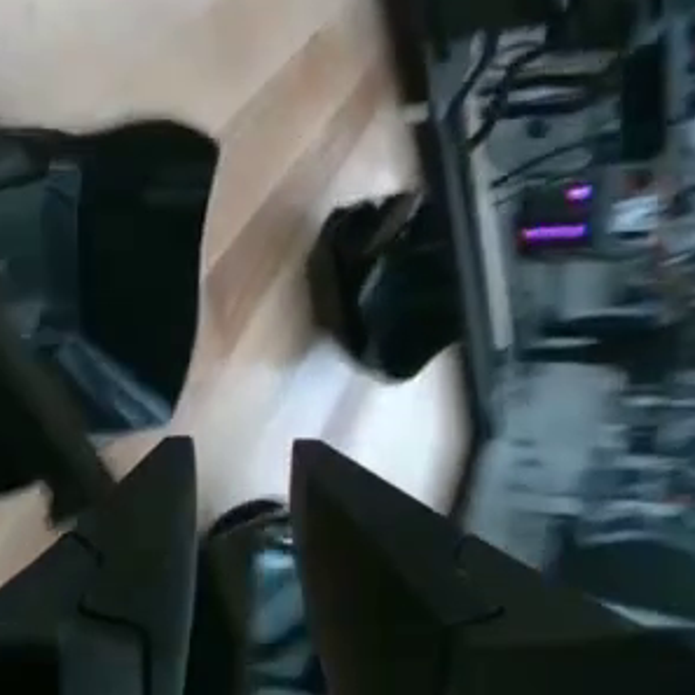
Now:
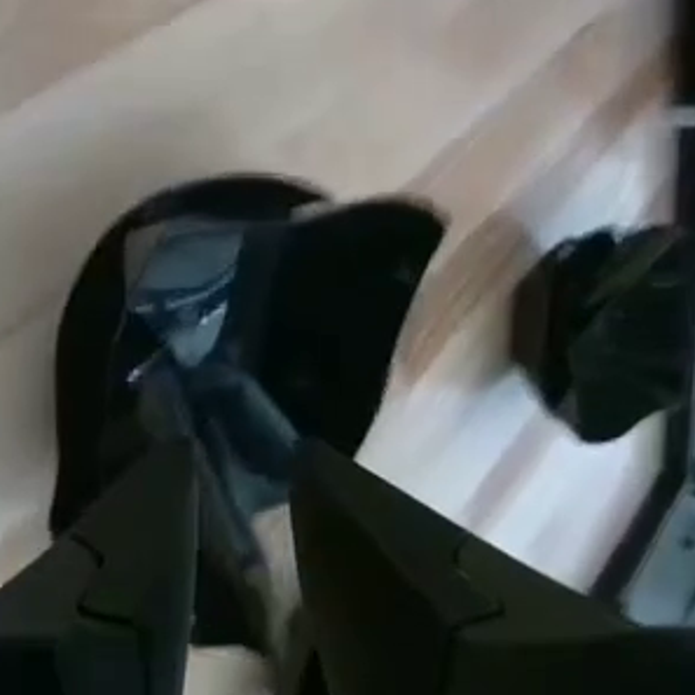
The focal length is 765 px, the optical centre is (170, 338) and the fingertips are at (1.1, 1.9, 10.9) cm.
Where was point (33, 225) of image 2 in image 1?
out of view
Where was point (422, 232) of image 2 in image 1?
[196, 151]
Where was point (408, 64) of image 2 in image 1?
[170, 59]
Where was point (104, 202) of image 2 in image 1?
out of view
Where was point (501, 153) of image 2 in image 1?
[267, 143]
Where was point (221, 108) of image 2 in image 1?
[4, 82]
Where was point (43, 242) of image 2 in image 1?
out of view
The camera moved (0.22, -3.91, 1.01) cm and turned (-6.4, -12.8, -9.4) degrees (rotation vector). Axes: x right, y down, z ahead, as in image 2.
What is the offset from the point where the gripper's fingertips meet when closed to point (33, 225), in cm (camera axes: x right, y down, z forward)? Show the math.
In image 1: out of view, so can't triangulate
Estimated depth ≈ 17.6 cm
Right of the camera = (x − centre x) × depth / focal length = (33 − 170) × 17.6 / 765 = -3.2 cm
Down from the camera = (y − centre y) × depth / focal length = (225 − 338) × 17.6 / 765 = -2.6 cm
From the fingertips = (right, down, depth) − fingertips = (-3.2, -2.6, 17.6) − (1.1, 1.9, 10.9) = (-4.3, -4.5, 6.7) cm
Between the fingers? no
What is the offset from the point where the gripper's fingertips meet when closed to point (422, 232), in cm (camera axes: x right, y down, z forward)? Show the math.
In image 1: (196, 151)
Lens distortion: small
Corrected for the turn = (196, 151) rotated by (6.4, 12.8, 9.4) degrees = (415, 70)
Parallax in y = 70 − 232 = -162 px
Pixels from centre = 70 − 338 = -268 px
Depth = (focal length × move down − pixels from centre × move ahead) / parallax = (765 × (-3.91) − (-268) × 1.01) / (-162) = (-2991.15 − (-270.68)) / (-162) = -2720.47 / (-162) = 16.8 cm
Right of the camera = (x − centre x) × depth / focal length = (422 − 170) × 16.8 / 765 = 5.5 cm
Down from the camera = (y − centre y) × depth / focal length = (232 − 338) × 16.8 / 765 = -2.3 cm
From the fingertips = (right, down, depth) − fingertips = (5.5, -2.3, 16.8) − (1.1, 1.9, 10.9) = (4.4, -4.2, 5.9) cm
Between the fingers? no
